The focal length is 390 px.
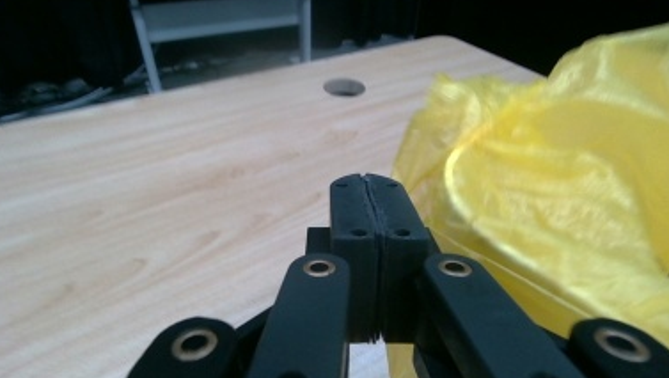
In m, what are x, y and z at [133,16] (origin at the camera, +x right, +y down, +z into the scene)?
(-0.779, -0.669, 1.465)

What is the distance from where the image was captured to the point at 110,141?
348mm

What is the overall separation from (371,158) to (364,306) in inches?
10.78

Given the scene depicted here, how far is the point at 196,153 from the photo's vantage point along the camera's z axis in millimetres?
340

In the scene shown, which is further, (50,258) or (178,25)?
(178,25)

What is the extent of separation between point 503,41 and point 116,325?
1.25m

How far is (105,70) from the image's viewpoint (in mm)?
1697

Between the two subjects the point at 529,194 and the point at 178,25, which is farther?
the point at 178,25

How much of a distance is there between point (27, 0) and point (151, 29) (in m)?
0.48

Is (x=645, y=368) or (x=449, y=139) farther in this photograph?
(x=449, y=139)

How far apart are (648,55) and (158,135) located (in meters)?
0.35

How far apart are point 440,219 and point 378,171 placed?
0.23m

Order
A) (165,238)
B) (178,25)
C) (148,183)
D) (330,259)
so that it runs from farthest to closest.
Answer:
(178,25) → (148,183) → (165,238) → (330,259)

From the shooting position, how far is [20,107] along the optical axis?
1571 millimetres

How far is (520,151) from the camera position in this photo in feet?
0.41

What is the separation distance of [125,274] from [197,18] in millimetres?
1679

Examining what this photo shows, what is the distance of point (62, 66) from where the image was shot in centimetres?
167.9

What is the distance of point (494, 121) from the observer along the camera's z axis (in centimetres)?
12.9

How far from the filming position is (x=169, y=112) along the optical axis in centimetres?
39.2

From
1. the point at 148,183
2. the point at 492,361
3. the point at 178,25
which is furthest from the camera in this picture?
the point at 178,25

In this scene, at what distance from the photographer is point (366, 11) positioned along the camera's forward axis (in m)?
2.21

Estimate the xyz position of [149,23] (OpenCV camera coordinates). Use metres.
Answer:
(-0.763, -0.682, 1.562)

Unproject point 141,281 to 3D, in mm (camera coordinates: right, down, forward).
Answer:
(-120, 57, 236)
